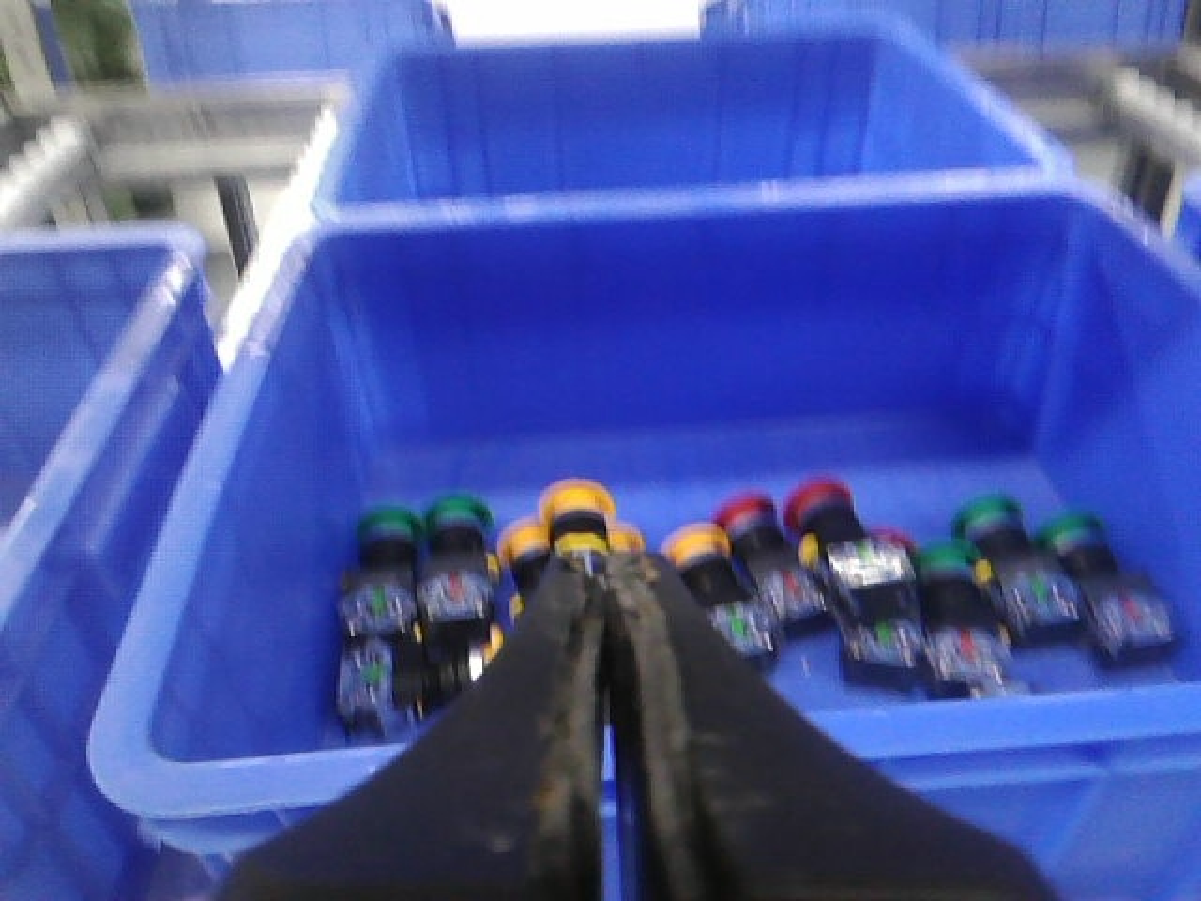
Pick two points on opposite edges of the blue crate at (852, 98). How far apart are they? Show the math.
True size ≈ 42.6 cm
Edge pixels: (339, 137), (993, 93)
Size in pixels = sqrt((993 - 339)^2 + (137 - 93)^2) = 655 px
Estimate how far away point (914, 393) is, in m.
0.58
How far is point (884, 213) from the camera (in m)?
0.50
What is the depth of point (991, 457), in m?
0.56
